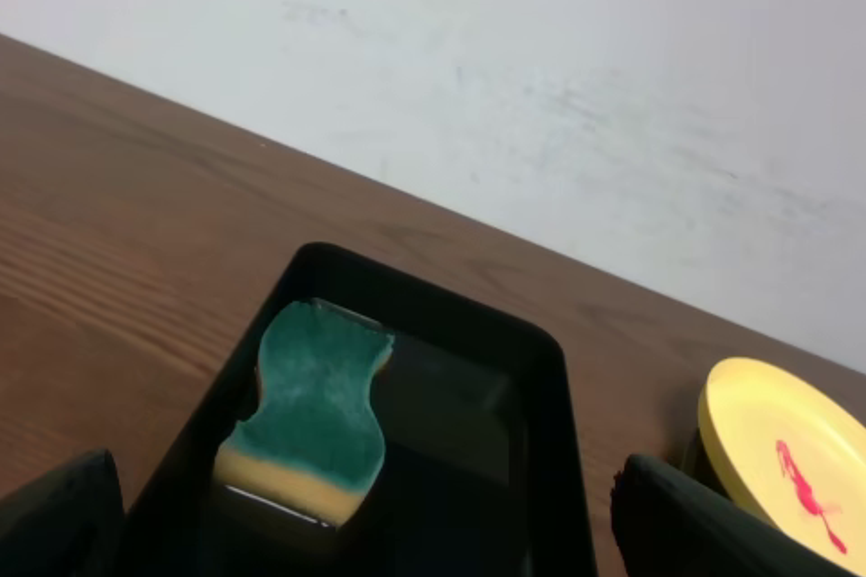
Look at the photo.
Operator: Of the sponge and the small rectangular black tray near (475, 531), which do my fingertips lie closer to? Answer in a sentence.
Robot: Of the small rectangular black tray and the sponge, the fingertips are closer to the sponge.
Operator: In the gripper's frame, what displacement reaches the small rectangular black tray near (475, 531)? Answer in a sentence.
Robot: Shift 0.055 m to the right, 0.173 m down and 0.137 m forward.
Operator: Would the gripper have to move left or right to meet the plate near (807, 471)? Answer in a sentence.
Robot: The lateral correction needed for the plate is to the right.
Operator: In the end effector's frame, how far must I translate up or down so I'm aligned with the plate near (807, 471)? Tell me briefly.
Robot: It's 0.222 m down in the gripper's frame.
